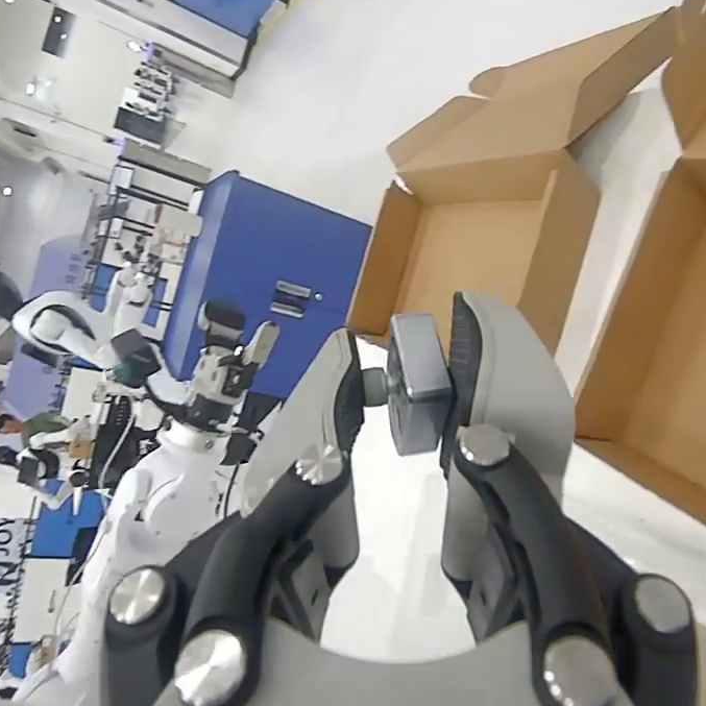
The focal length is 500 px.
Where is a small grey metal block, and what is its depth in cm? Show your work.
Position in the image: (419, 386)
Edges: (412, 313), (425, 452)
Apparent span = sqrt((425 - 412)^2 + (452 - 313)^2) = 140 px
Real span ≈ 3.5 cm
Depth = focal length * real span / apparent span = 500 * 3.5 / 140 = 12.5 cm
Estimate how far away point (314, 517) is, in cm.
8.1
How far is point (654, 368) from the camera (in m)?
0.394
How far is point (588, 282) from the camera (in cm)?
47.4
